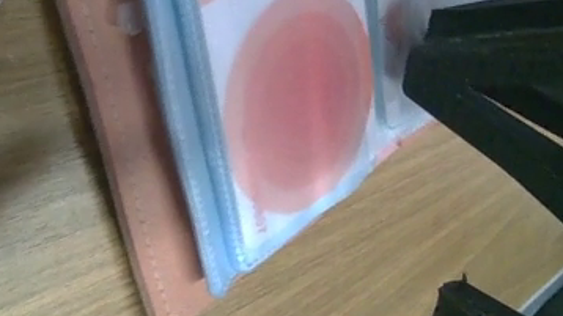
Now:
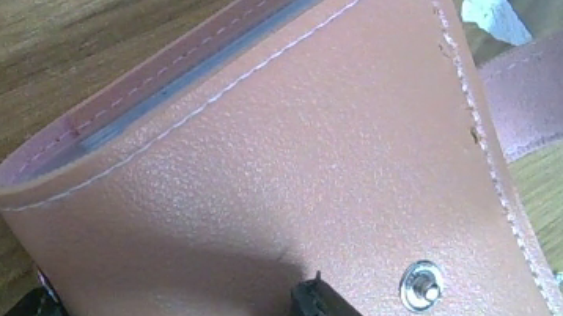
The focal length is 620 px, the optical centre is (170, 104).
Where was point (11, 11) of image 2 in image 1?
out of view
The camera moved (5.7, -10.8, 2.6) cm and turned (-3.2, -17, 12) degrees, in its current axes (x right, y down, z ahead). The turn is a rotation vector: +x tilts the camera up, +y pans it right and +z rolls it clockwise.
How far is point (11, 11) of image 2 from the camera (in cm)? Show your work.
Match in image 1: out of view, so can't triangulate
Depth by eye: about 9.1 cm
